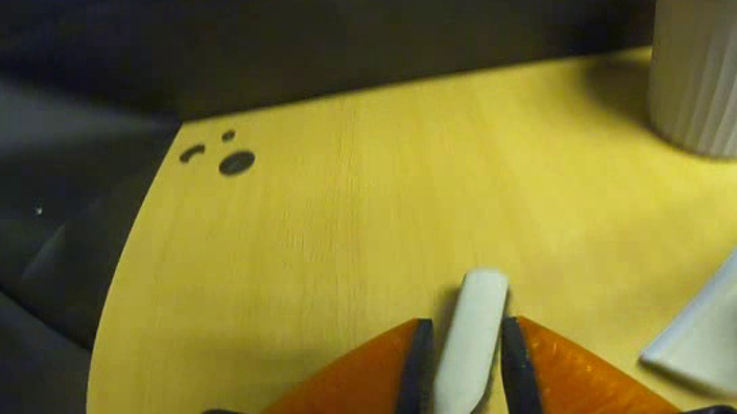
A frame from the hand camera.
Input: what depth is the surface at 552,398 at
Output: The depth is 8.5 centimetres.
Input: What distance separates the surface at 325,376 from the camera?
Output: That's 10.5 centimetres.
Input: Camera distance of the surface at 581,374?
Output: The camera is 9.2 centimetres from the surface at 581,374.
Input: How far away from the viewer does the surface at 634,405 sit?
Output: It's 7.4 centimetres away.
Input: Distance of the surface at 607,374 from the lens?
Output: 8.9 centimetres from the camera.
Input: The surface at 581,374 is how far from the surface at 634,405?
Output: Approximately 1.9 centimetres.
